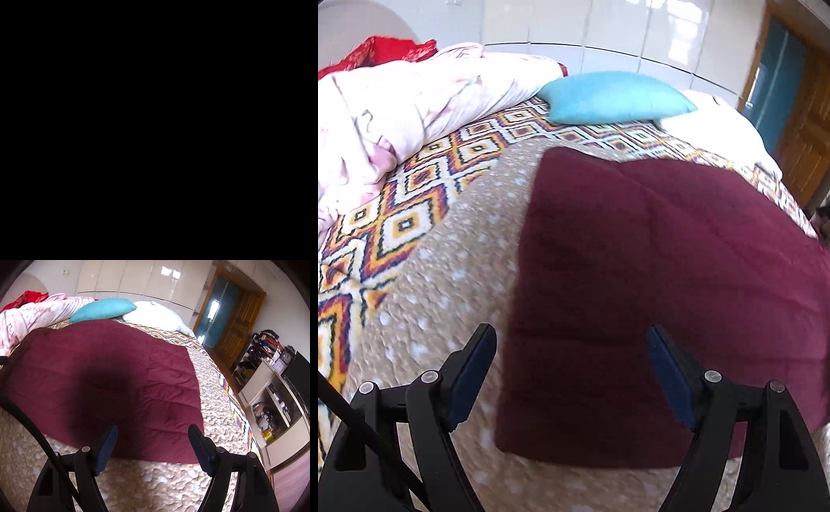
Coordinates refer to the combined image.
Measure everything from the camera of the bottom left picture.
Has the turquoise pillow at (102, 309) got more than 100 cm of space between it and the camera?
nope

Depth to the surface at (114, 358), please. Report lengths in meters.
0.196 m

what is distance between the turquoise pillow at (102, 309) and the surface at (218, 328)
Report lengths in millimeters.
3053 mm

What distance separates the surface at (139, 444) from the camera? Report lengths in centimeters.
13.4 cm

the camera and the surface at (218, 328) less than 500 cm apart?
yep

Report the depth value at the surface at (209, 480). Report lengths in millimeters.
151 mm

